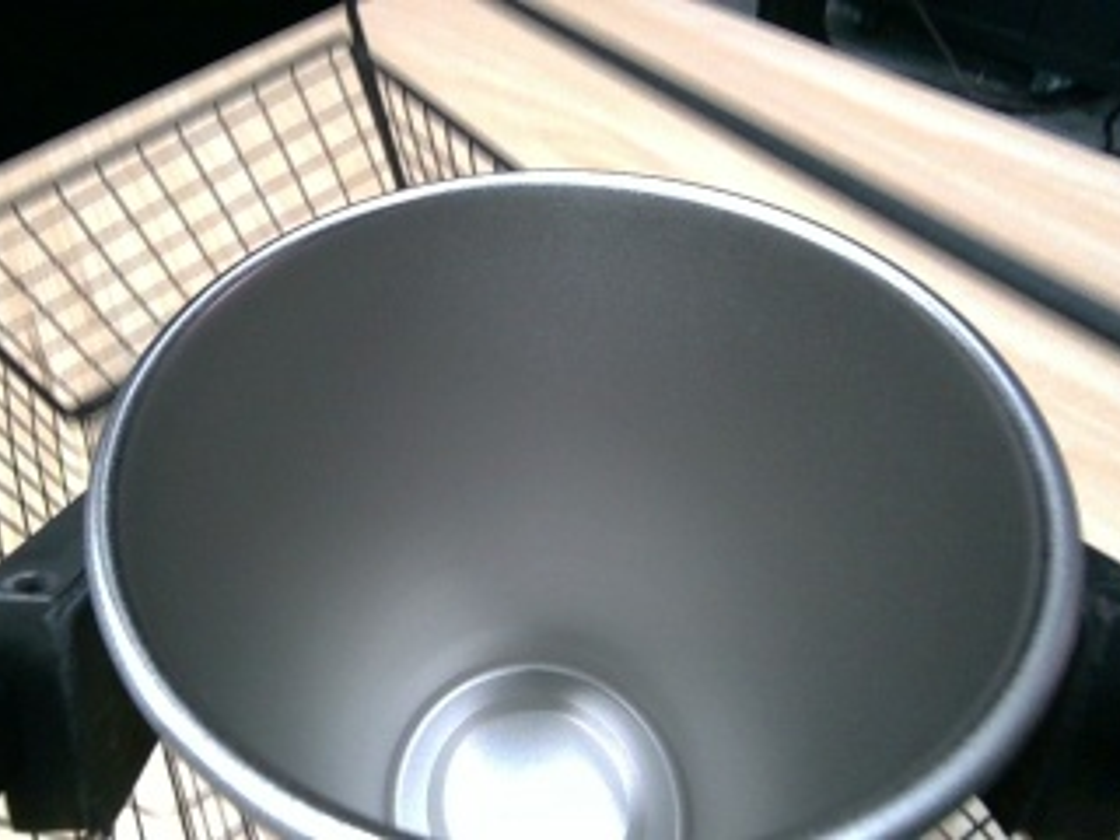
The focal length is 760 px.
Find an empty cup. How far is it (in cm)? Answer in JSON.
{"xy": [586, 526], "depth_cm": 12.1}
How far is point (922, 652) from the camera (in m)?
0.074
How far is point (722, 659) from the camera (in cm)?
10.5
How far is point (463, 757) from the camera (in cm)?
12.8
